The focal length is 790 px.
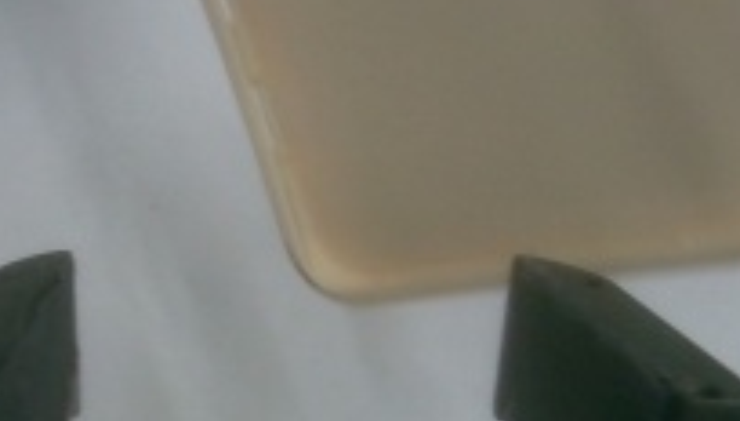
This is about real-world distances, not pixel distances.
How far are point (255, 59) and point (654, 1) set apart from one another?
0.071 m

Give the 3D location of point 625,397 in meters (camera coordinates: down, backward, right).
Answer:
(0.018, -0.082, 0.024)

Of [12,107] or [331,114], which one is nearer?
[331,114]

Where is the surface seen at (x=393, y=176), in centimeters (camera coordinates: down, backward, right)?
(-0.6, -15.1, 0.4)

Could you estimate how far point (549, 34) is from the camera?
0.143 m

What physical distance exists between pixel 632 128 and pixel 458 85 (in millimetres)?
29

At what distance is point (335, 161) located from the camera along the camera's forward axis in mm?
154

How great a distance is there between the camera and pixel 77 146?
211 mm

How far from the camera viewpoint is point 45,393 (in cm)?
7.8

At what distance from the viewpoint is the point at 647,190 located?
13.7 centimetres

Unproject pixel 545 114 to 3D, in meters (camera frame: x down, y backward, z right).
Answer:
(-0.016, -0.143, 0.029)

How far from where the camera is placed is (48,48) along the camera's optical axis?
22.6 centimetres

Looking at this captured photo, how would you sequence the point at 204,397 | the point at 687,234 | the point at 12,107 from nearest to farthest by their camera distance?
the point at 687,234 → the point at 204,397 → the point at 12,107

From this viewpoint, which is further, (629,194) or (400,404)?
(400,404)

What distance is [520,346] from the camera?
10.1 cm

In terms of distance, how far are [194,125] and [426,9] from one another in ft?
0.328

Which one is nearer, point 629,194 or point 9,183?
point 629,194

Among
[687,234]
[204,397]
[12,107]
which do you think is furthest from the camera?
[12,107]

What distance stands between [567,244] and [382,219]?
0.032 m

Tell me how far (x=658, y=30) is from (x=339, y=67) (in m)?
0.054

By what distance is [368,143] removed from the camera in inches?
6.00

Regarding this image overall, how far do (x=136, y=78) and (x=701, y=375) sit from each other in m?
0.189

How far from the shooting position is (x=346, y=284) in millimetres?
152
